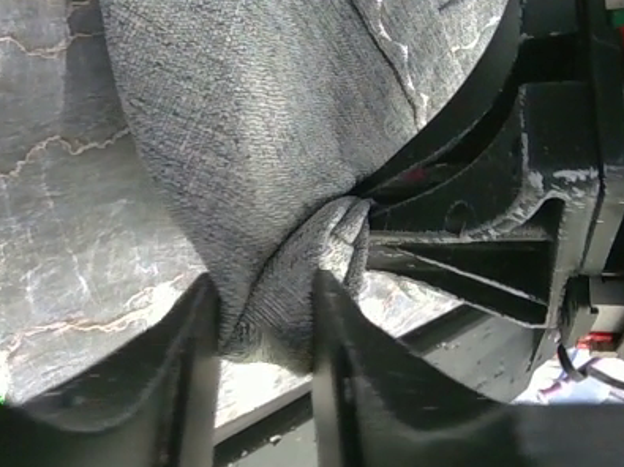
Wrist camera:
### Depth-wise, which is further back, the point at (430, 440) or the point at (616, 343)?
point at (616, 343)

### How much distance separates the camera from the point at (242, 311)? Measure in mm. A rough figure will do. Just the number.
151

### Depth check: which is nearer the camera, the point at (315, 49) or the point at (530, 111)?
point at (530, 111)

### Is the separation between the point at (157, 303) and the camera under 260 mm? Answer yes or no.
yes

### What distance is the point at (432, 336) from the camera at? Measure in mm. A rough figure will do. Just the number.
354

